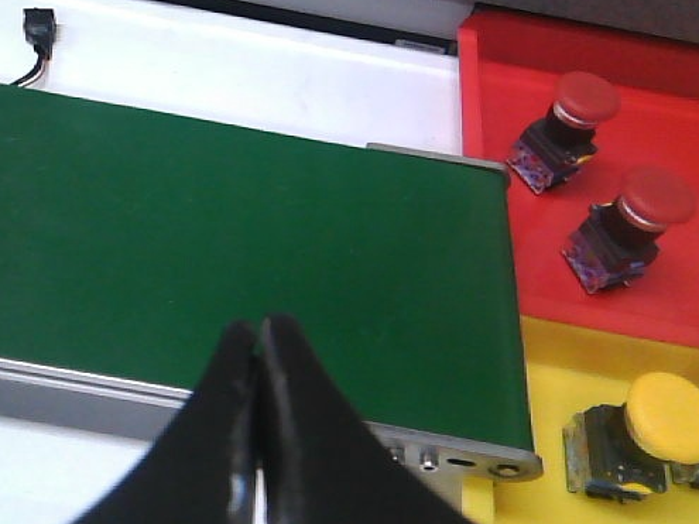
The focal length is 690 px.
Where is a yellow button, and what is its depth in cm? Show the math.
Pixel: (670, 411)
Edge pixels: (668, 373), (668, 459)
Size in the image = 459 − 373 = 86 px
Physical size ≈ 3.6 cm
Distance = focal length × physical size / size in the image = 690 × 3.6 / 86 = 28.9 cm
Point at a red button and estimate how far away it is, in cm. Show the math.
Pixel: (585, 93)
Edge pixels: (557, 98), (619, 98)
Size in the image = 619 − 557 = 62 px
Physical size ≈ 3.5 cm
Distance = focal length × physical size / size in the image = 690 × 3.5 / 62 = 39.0 cm
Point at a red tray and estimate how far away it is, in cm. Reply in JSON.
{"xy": [516, 54], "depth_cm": 52.1}
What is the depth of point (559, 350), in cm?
37.6
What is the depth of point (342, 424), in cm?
8.0
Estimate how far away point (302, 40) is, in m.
0.529
